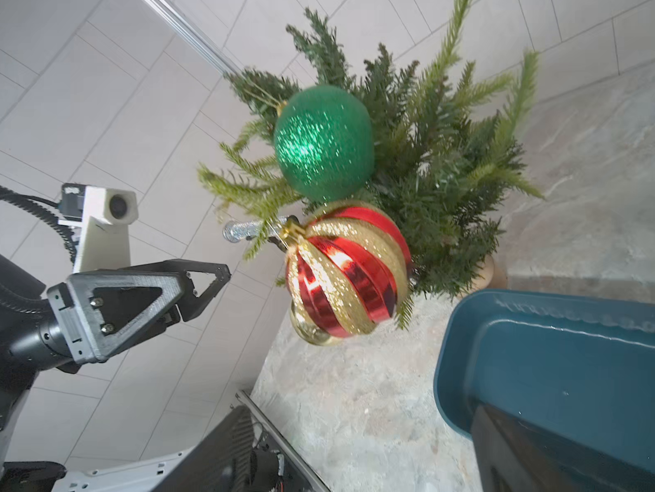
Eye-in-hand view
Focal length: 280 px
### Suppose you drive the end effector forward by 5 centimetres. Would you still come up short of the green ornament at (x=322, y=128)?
yes

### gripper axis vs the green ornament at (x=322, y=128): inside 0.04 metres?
no

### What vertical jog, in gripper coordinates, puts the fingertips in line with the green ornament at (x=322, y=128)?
up by 8.0 centimetres

